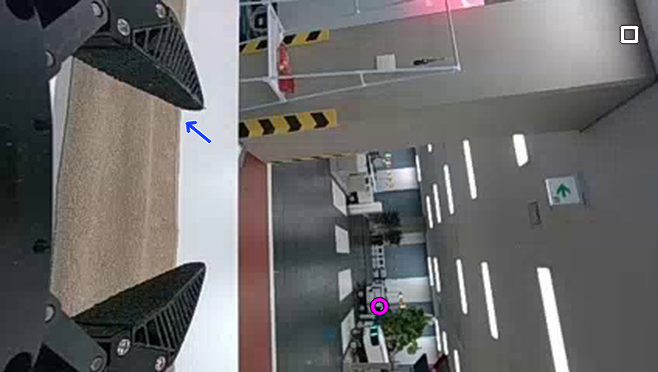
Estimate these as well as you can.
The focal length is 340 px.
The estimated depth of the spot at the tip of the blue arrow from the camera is 1.6 feet.
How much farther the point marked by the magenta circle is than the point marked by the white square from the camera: 24.0 feet.
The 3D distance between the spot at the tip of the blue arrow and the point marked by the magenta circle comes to 31.5 feet.
